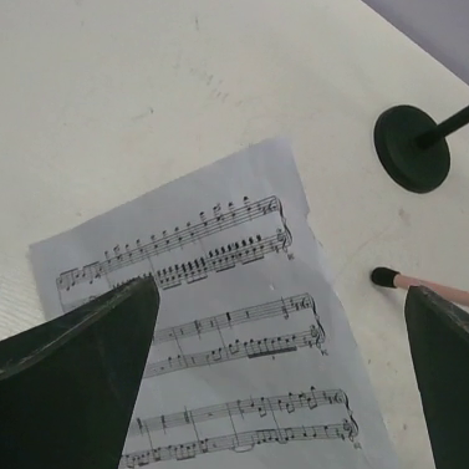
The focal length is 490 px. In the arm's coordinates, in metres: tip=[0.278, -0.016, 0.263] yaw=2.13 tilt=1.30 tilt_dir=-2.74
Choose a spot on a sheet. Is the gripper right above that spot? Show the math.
Sheet: at (258, 431)
Spot straight below the gripper: (115, 366)
Gap right in the picture ~ 0.061 m
Gap up in the picture ~ -0.040 m
Picture right, in the arm's axes = (cos(yaw), sin(yaw)) = (cos(2.13), sin(2.13)) = (-0.531, 0.848)
Picture up, in the arm's axes = (-sin(yaw), cos(yaw)) = (-0.848, -0.531)
Move = gap right * picture right + gap up * picture up = 0.061 * (-0.531, 0.848) + (-0.040) * (-0.848, -0.531) = (0.002, 0.073) m
New position = tip + move = (0.278, -0.016) + (0.002, 0.073) = (0.280, 0.057) m
Distance to move = sqrt(0.002**2 + 0.073**2) = 0.073 m
Lined up (within 0.02 m)? 0.073 >= 0.02, so no
